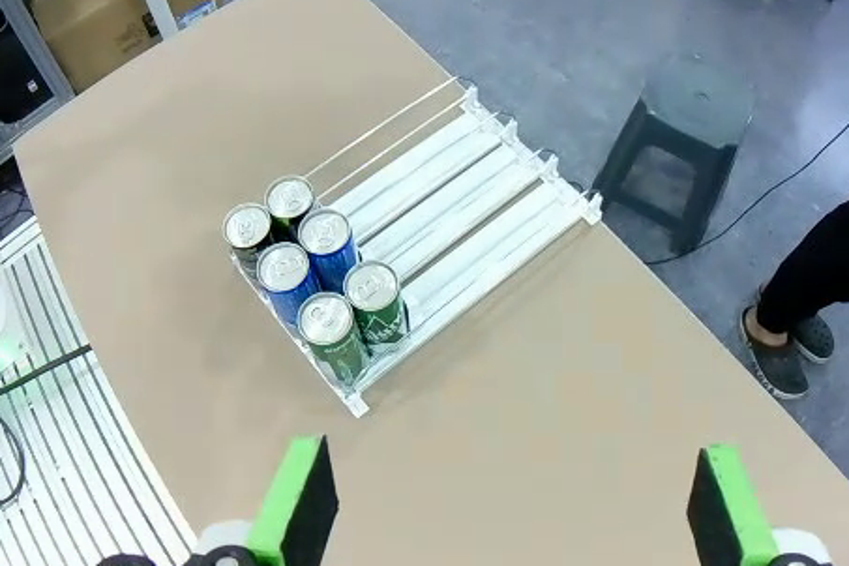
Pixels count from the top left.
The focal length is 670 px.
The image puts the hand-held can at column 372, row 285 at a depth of 24.2 inches.
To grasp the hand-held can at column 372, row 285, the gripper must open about 1.7 inches.
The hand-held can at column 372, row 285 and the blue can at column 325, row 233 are 2.9 inches apart.
